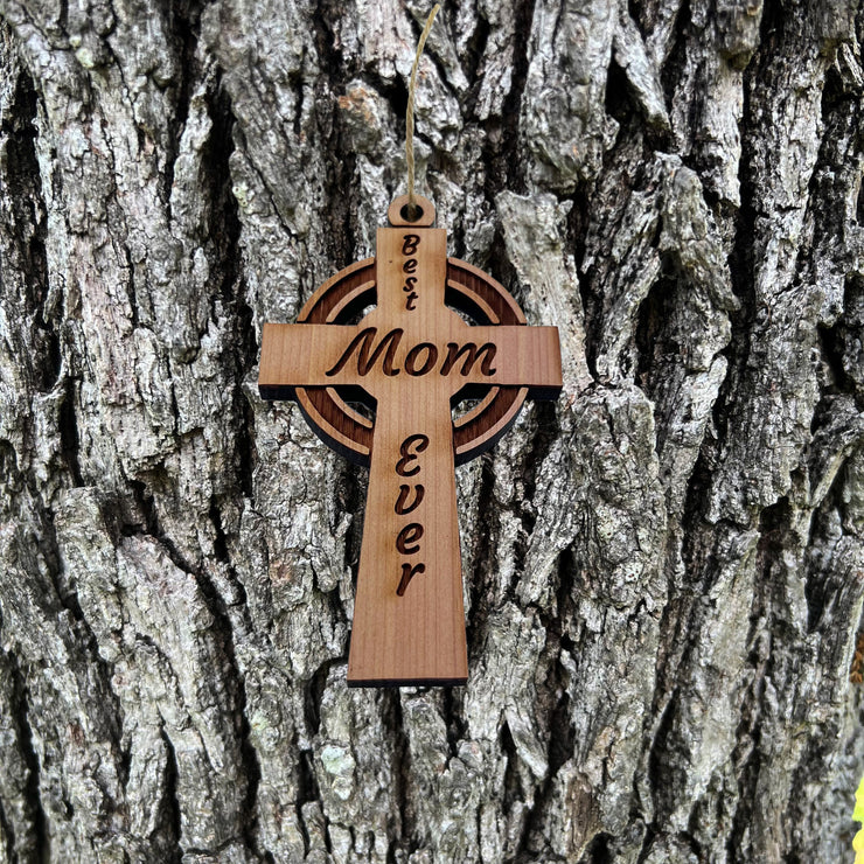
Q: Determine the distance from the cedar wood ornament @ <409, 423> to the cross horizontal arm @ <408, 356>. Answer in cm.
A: They're about 1.5 cm apart.
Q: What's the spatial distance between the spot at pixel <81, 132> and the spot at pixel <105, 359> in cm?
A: Estimated: 5.5 cm.
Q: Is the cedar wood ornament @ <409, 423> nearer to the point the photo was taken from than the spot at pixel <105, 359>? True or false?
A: true
